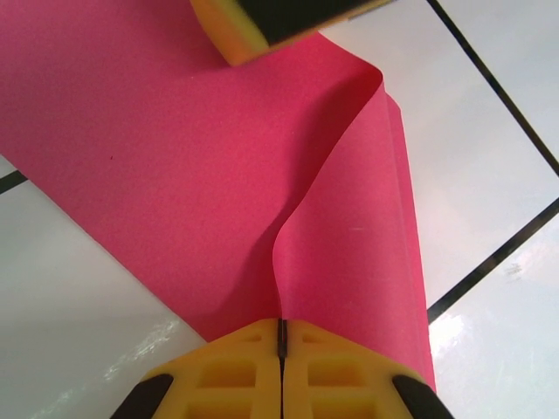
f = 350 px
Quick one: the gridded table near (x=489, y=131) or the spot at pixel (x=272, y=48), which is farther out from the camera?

The gridded table near (x=489, y=131).

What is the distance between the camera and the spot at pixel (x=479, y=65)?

12.7 cm.

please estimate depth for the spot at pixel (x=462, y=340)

10.7 cm.

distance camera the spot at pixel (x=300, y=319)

9.5 cm.

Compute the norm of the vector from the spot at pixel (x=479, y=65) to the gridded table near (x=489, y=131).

2.6 cm.

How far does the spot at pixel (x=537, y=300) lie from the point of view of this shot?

11.3 cm.

